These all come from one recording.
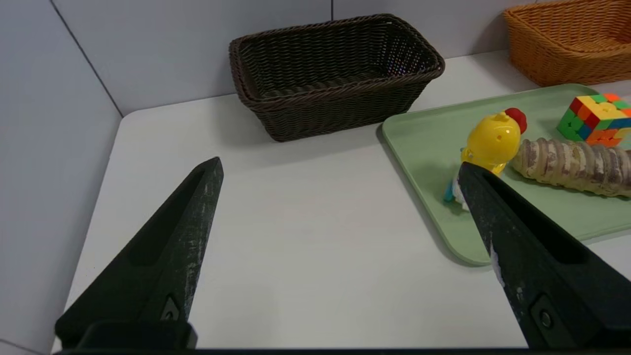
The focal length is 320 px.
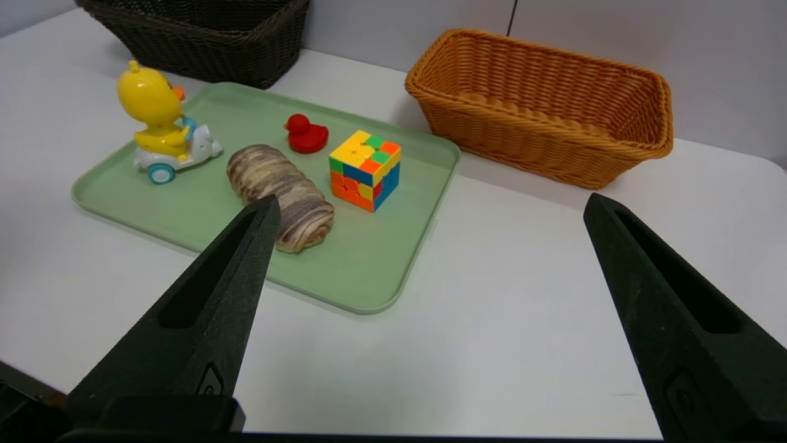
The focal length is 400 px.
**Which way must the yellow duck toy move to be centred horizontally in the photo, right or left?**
right

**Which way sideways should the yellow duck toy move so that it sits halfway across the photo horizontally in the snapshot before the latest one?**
left

